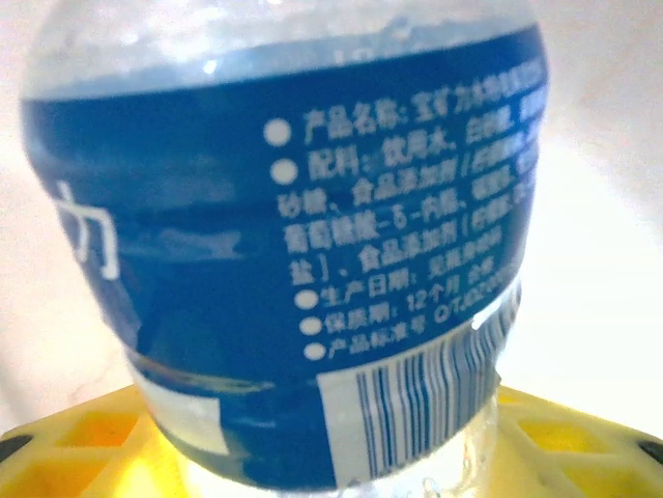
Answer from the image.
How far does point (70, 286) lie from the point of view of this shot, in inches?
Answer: 6.3 inches
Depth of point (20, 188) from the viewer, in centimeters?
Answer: 14.3 centimeters
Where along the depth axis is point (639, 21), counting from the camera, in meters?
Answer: 0.107 meters
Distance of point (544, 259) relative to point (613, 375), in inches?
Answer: 2.3 inches
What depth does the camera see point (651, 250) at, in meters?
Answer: 0.132 meters
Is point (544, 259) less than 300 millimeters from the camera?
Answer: yep
